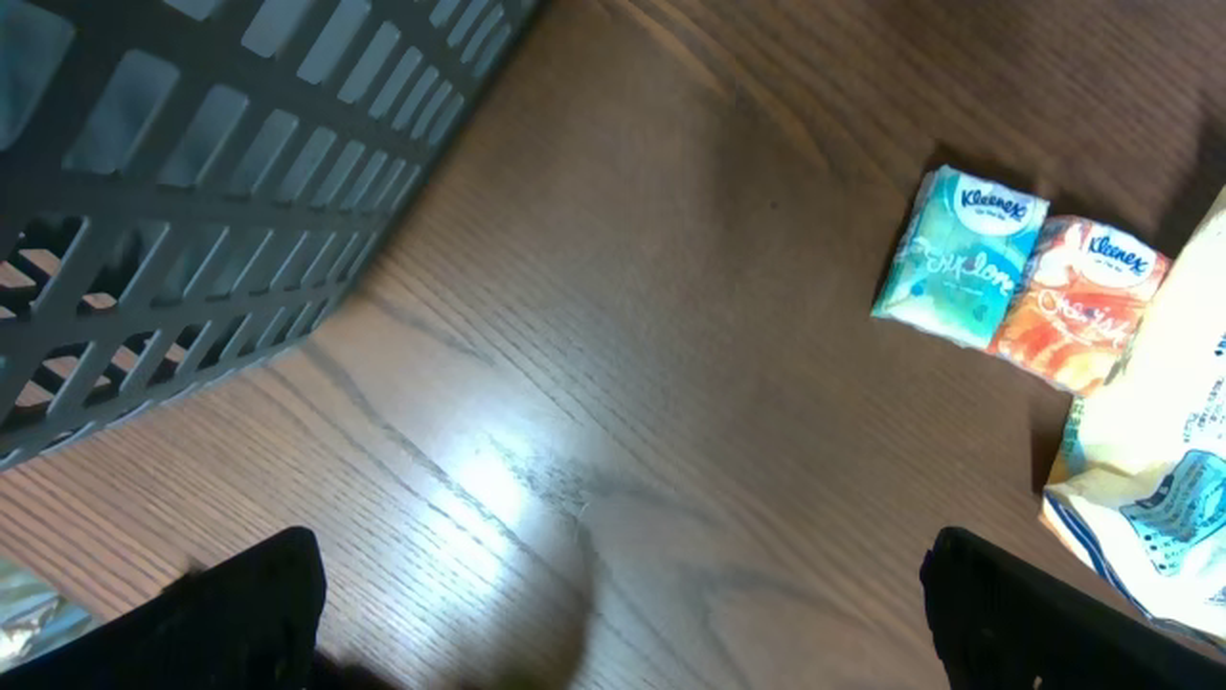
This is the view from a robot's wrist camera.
the teal packet @ (977,221) grip opening (metres)	0.054
the teal packet @ (977,221) depth from viewpoint (metres)	0.281
the green packet @ (45,621) / the teal packet @ (977,221) distance (metres)	0.558
the green packet @ (45,621) depth from viewpoint (metres)	0.367
